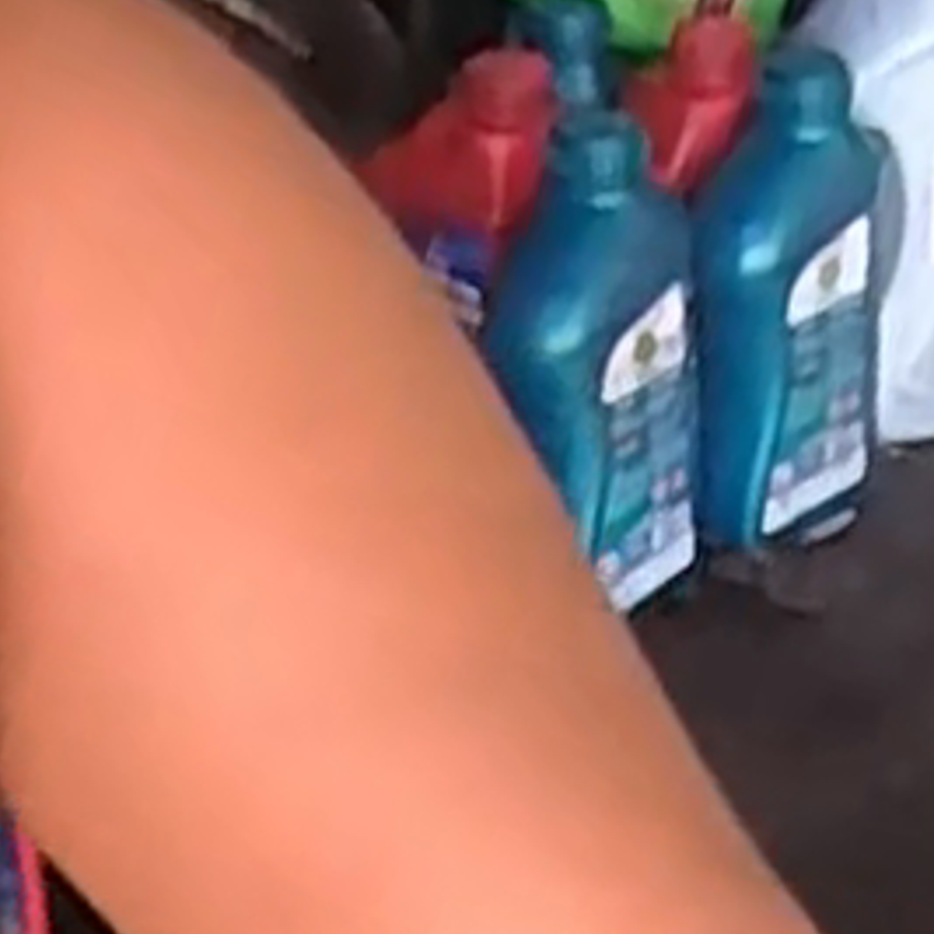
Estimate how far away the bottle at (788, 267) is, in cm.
120.5
